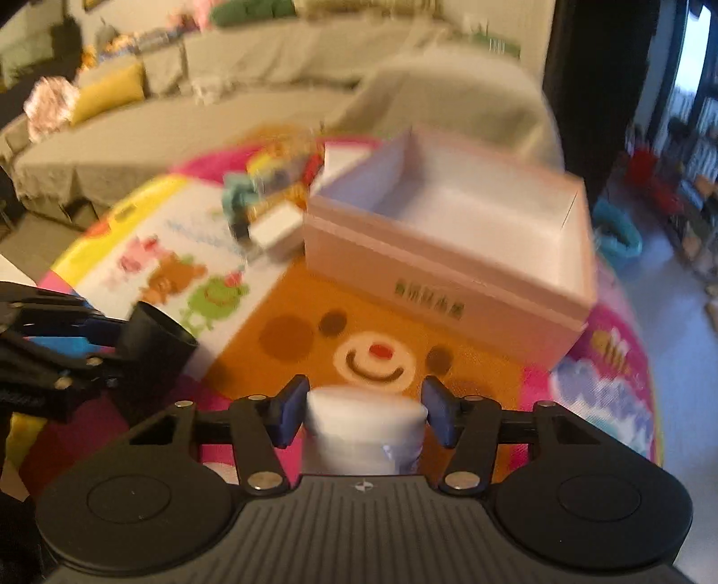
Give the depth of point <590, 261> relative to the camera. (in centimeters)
19.1

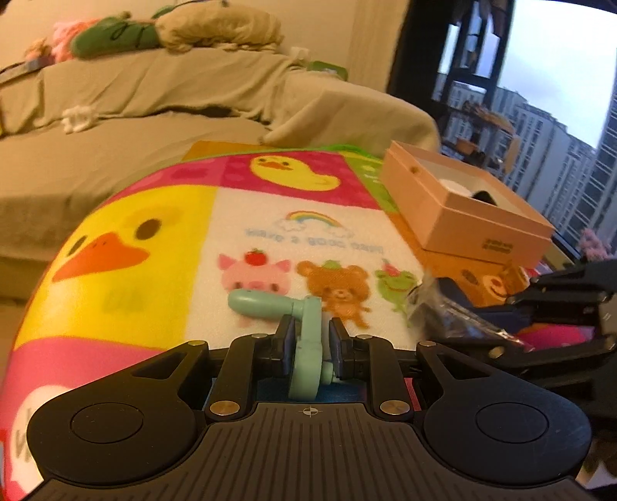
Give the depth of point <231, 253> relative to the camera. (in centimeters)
21.6

